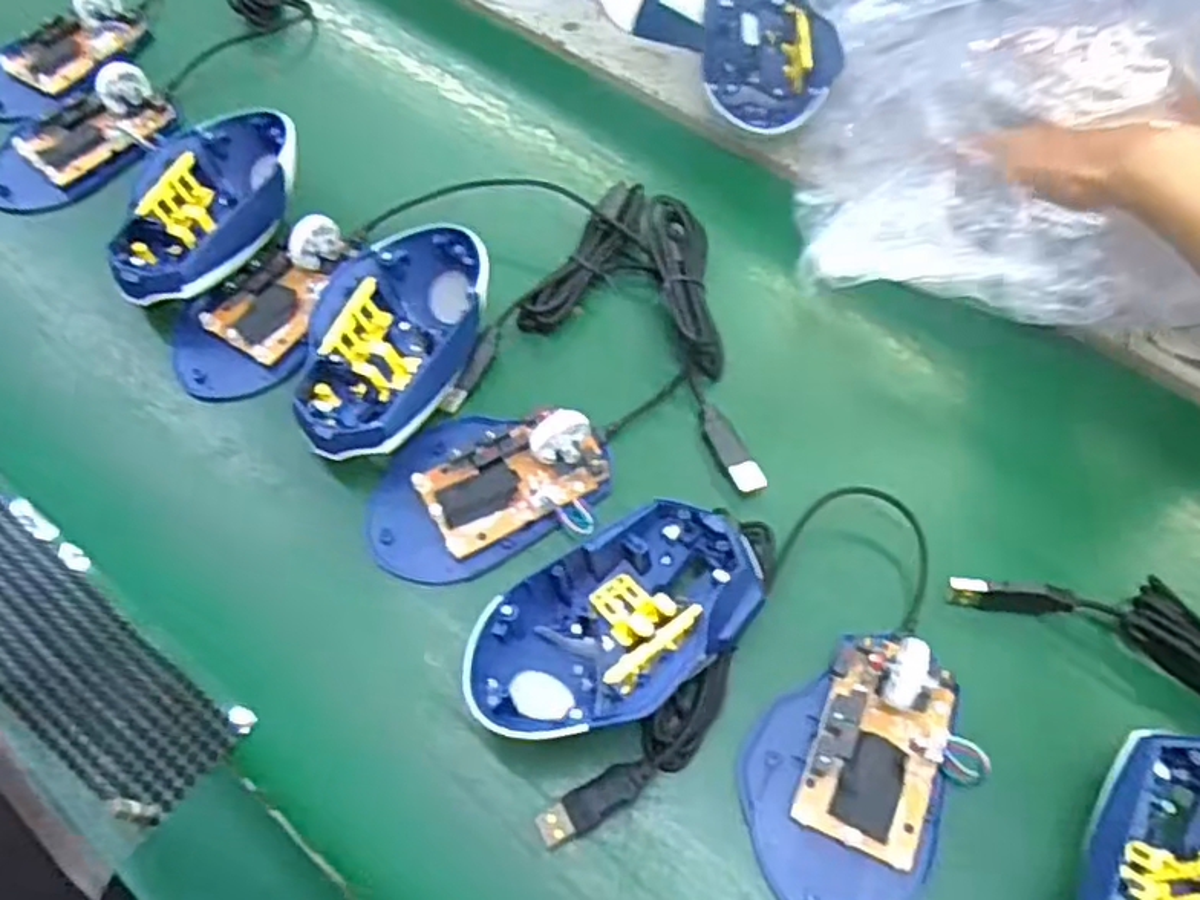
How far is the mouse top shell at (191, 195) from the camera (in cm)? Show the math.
Edges: (112, 276), (296, 129)
True size ≈ 12.1 cm
Size in pixels = sqrt((296 - 112)^2 + (276 - 129)^2) = 236 px
Focal length ≈ 880 px
Distance from the camera = focal length * true size / size in pixels = 880 * 12.1 / 236 = 45.1 cm
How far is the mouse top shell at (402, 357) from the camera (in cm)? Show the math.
Edges: (423, 225), (365, 457)
True size ≈ 11.1 cm
Size in pixels = sqrt((423 - 365)^2 + (457 - 225)^2) = 239 px
Distance from the camera = focal length * true size / size in pixels = 880 * 11.1 / 239 = 40.9 cm
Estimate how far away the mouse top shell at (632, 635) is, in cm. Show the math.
Edges: (472, 716), (752, 544)
True size ≈ 12.8 cm
Size in pixels = sqrt((752 - 472)^2 + (716 - 544)^2) = 329 px
Distance from the camera = focal length * true size / size in pixels = 880 * 12.8 / 329 = 34.2 cm
